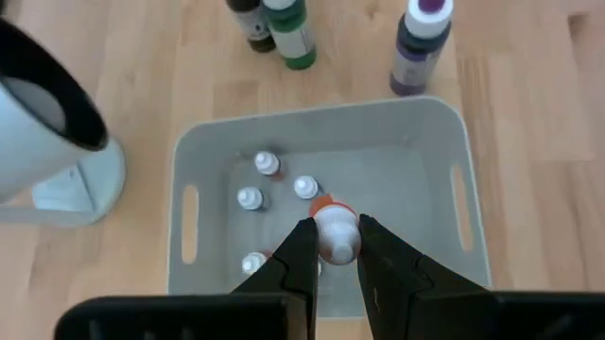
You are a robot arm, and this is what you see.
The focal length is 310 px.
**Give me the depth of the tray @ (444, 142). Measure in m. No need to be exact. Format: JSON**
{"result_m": 0.22}

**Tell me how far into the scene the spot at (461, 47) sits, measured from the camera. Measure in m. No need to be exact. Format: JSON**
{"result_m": 0.27}

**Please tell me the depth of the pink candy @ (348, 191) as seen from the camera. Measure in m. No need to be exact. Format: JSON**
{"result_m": null}

